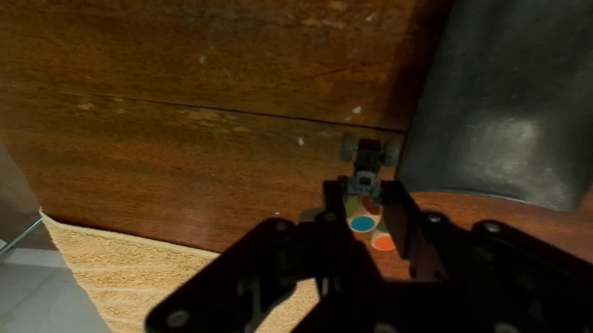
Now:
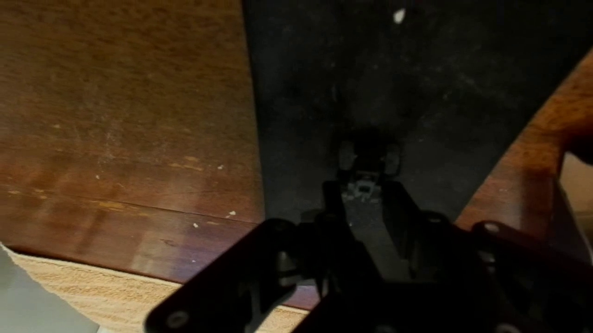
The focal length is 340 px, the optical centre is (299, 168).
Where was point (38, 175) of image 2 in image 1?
[126, 68]
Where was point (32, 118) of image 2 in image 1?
out of view
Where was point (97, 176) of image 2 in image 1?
[202, 60]
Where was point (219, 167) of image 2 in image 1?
[368, 18]
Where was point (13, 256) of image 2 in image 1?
[53, 228]
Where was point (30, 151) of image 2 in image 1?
[130, 17]
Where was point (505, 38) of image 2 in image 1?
out of view
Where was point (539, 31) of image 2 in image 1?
out of view
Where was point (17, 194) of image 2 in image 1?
[89, 109]
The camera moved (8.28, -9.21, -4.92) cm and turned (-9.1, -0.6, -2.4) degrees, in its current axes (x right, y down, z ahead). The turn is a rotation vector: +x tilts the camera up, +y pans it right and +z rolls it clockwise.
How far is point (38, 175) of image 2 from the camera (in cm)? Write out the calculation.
In image 1: (126, 68)
Lens distortion: small
Corrected for the turn = (126, 68) rotated by (9.1, 0.6, 2.4) degrees = (125, -1)
Parallax in y = -1 - 175 = -176 px
Pixels from centre = -1 - 168 = -169 px
Depth = (focal length × move down - pixels from centre × move ahead) / parallax = (340 × (-9.21) - (-169) × (-4.92)) / (-176) = (-3131.4 - 831.48) / (-176) = -3962.88 / (-176) = 22.5 cm
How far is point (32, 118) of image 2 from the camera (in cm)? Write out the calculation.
In image 1: out of view, so can't triangulate
Depth ≈ 17.9 cm
